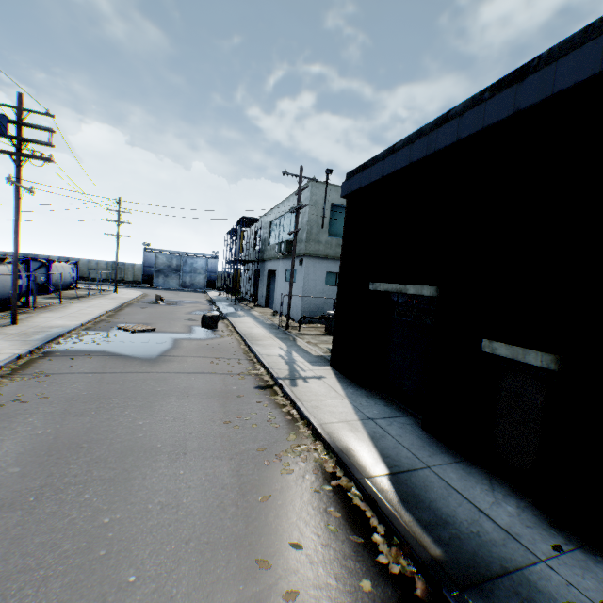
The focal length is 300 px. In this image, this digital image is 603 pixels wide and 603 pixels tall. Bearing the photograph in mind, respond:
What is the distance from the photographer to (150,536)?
3.76 meters

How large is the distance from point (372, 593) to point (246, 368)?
8.01 m

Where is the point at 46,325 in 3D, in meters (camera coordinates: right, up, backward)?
(-11.77, -1.11, -13.92)

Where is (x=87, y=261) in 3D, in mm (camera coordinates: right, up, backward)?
(-32592, 6089, -45844)

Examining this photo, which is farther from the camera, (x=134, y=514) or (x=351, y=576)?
(x=134, y=514)

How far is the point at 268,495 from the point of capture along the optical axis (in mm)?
4633

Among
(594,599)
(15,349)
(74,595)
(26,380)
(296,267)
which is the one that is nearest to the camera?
(74,595)

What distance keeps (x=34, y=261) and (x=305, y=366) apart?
88.2ft

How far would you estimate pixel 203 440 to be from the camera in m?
6.00

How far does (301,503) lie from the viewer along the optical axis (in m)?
4.54

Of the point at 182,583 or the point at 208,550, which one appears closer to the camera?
the point at 182,583

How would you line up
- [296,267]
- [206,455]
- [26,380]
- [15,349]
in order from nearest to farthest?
1. [206,455]
2. [26,380]
3. [15,349]
4. [296,267]

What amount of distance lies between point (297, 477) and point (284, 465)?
1.14ft

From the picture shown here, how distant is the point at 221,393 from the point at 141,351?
5.25 metres

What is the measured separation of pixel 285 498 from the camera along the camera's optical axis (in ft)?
15.1

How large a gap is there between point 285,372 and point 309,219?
43.6 feet

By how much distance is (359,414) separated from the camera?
7.43m

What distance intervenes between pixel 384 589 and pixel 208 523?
228 cm

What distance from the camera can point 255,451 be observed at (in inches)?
227

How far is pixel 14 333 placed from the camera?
12.1 m

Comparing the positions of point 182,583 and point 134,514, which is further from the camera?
point 134,514

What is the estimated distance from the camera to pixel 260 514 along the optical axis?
426cm

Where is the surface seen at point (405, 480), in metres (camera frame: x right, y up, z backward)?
(1.72, -2.97, -4.99)
